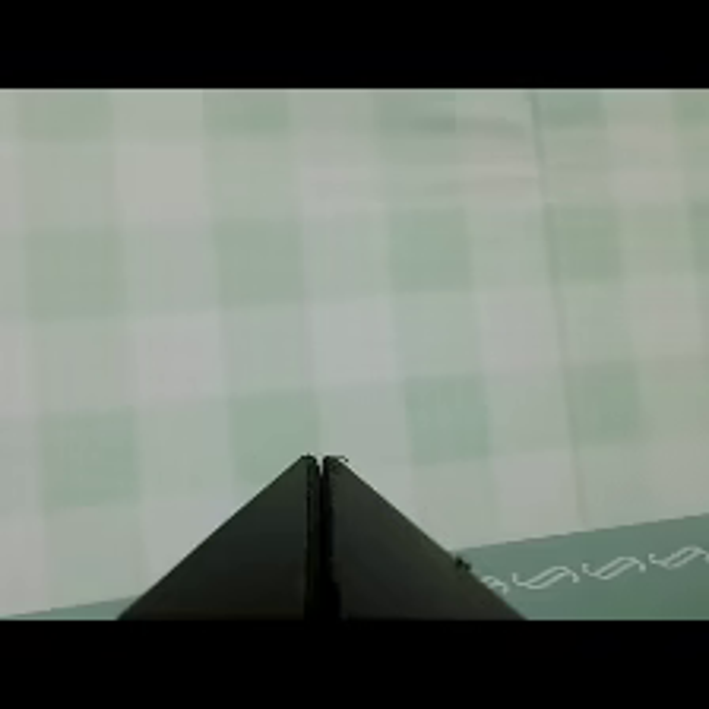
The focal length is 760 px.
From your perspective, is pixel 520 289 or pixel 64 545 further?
pixel 520 289

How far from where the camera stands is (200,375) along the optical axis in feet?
1.07

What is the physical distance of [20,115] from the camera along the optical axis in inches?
12.69

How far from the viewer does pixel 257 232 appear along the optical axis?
33.7 centimetres

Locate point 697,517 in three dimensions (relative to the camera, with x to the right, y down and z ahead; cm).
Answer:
(17.7, 7.3, 36.6)

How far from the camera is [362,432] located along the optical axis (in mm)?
337

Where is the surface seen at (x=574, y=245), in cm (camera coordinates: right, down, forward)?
(11.8, -5.9, 36.7)

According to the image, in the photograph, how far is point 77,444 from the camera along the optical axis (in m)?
0.31

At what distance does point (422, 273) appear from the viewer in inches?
13.79

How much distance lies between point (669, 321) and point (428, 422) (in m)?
0.14

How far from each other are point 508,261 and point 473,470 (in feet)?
0.33

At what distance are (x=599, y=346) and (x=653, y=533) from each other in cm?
9.2

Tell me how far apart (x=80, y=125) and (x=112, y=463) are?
0.15 meters

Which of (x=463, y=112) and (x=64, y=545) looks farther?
(x=463, y=112)

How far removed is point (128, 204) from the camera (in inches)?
12.88

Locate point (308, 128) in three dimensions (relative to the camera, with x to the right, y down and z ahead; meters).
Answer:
(-0.010, -0.109, 0.347)

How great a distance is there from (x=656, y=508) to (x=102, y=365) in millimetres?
264

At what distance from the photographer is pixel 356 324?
342mm

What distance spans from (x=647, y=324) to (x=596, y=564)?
0.12 meters

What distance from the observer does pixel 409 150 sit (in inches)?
13.99
